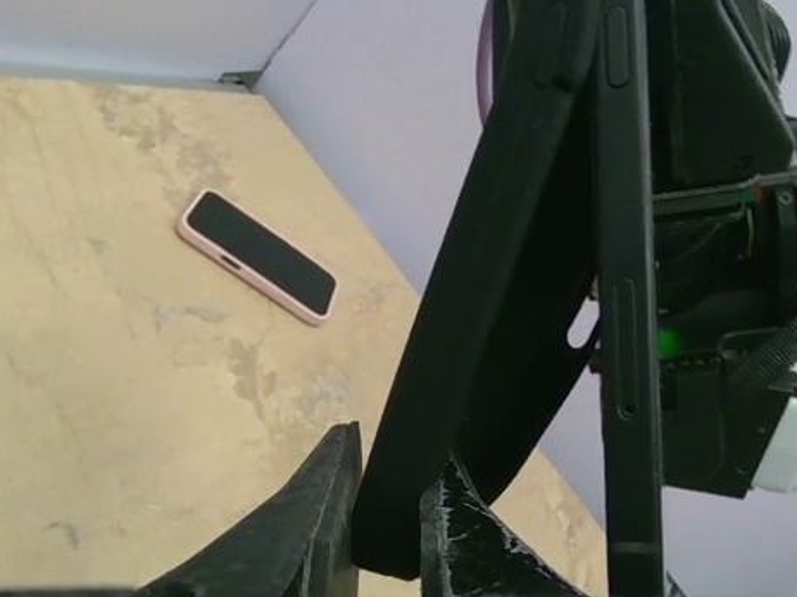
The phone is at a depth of 64 centimetres.
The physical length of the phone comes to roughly 15 centimetres.
